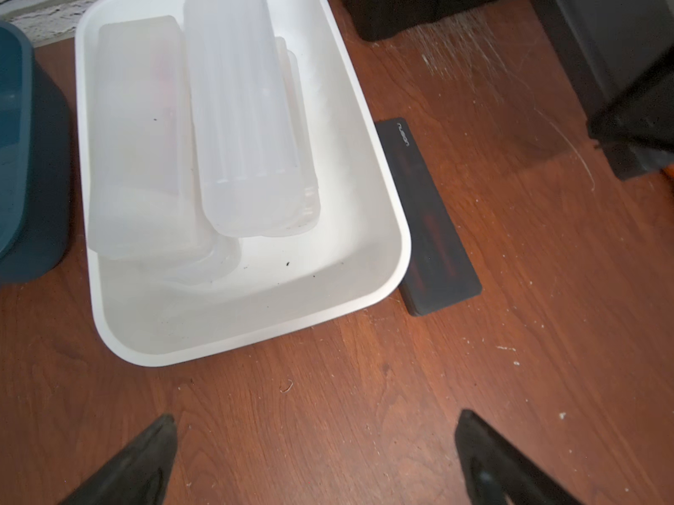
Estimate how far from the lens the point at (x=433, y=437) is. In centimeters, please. About 26.1 centimeters from the camera.
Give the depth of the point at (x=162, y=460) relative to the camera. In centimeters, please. The point at (x=162, y=460) sits about 7.9 centimeters away.
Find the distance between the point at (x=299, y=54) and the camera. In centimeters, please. Roughly 33.2 centimeters.
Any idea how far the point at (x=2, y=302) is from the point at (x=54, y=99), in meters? They're about 0.199 meters apart.
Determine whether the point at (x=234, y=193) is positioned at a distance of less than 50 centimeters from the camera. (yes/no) yes
